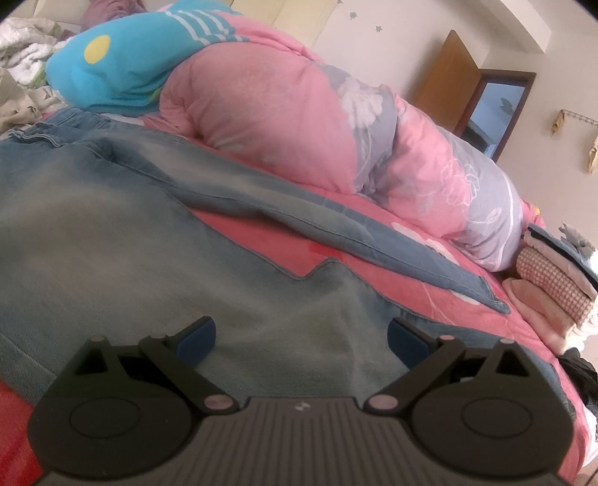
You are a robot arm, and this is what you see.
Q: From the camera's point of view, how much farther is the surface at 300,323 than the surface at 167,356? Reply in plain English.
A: Along the optical axis, the surface at 300,323 is offset behind the surface at 167,356 by 8.8 centimeters.
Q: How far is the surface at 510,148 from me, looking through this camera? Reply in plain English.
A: Looking through the camera, the surface at 510,148 is about 163.4 centimeters away.
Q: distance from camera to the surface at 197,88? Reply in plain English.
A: The distance between the camera and the surface at 197,88 comes out to 37.3 centimeters.
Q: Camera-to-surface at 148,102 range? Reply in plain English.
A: From the lens, the surface at 148,102 is about 38.3 centimeters away.
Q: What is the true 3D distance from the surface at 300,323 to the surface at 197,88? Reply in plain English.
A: The Euclidean distance from the surface at 300,323 to the surface at 197,88 measures 41.2 centimeters.
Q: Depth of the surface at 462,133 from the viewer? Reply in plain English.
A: Seen from the camera, the surface at 462,133 lies at a depth of 238.0 centimeters.
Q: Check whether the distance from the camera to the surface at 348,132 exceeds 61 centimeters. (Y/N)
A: N
